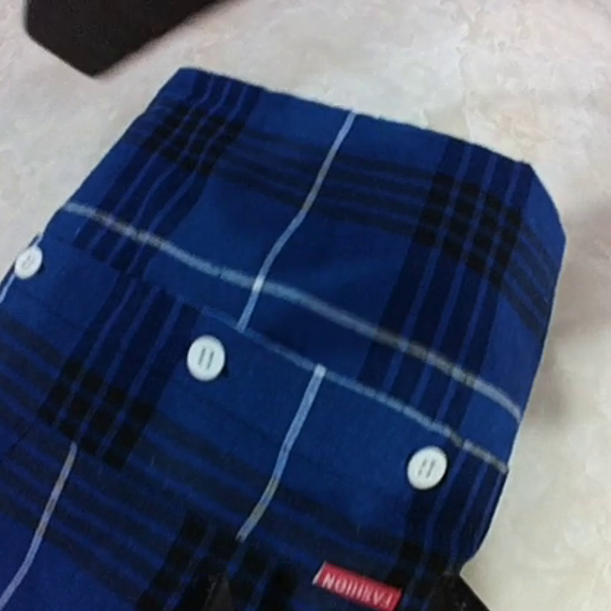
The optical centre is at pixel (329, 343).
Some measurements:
<question>How far is the white button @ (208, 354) from the fingertips along the camera's axes (x right, y up, z backward)? Express x, y, z in mm as the signed offset from the fingertips to it.</question>
<answer>(-38, 49, -58)</answer>
